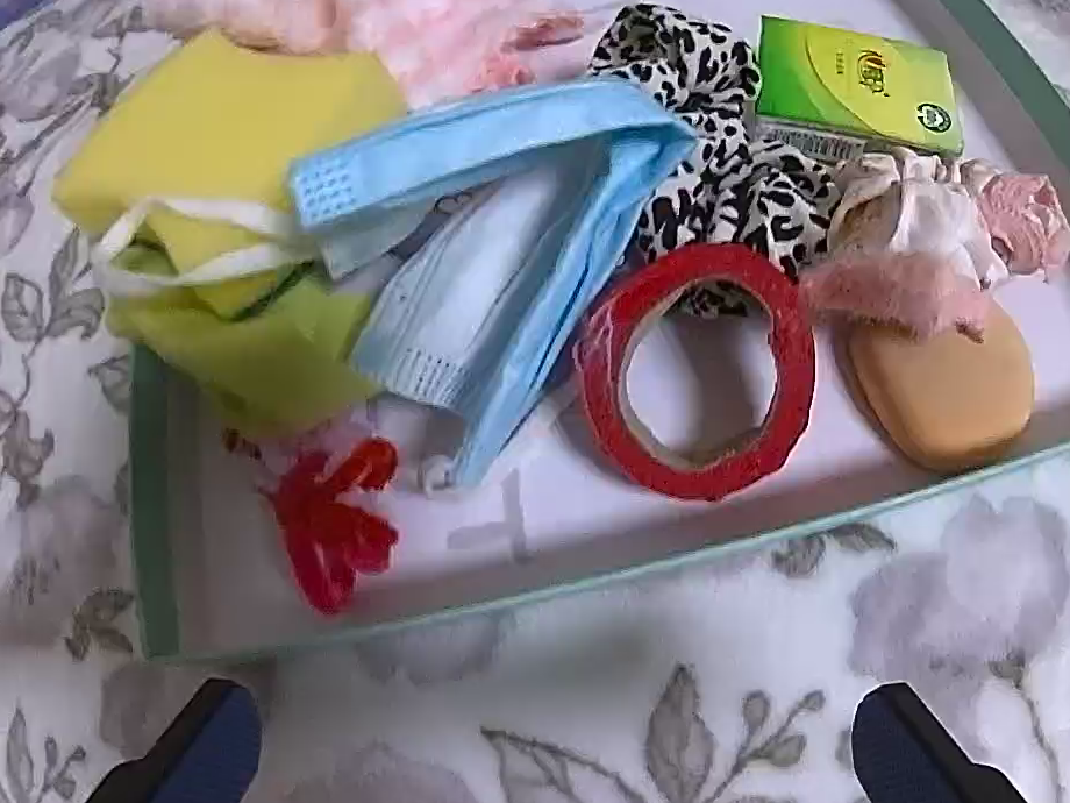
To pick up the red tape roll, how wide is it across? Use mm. 54 millimetres.
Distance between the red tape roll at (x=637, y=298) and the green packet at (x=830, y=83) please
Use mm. 102 millimetres.
